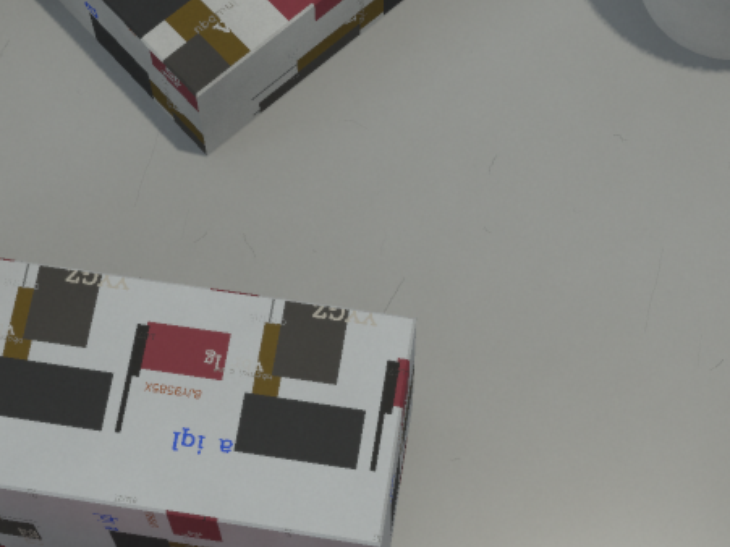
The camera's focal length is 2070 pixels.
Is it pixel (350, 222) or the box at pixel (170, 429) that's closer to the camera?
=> I'd say the box at pixel (170, 429).
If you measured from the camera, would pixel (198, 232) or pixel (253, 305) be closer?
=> Pixel (253, 305), it seems.
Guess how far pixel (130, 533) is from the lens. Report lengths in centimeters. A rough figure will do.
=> 55 centimetres or so.
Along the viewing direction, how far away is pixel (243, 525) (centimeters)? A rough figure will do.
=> Depth: 52 centimetres.
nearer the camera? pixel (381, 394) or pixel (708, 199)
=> Pixel (381, 394), I think.
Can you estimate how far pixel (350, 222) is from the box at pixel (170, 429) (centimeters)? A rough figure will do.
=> Close to 12 centimetres.
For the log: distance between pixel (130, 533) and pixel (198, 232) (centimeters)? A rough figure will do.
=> ~12 centimetres
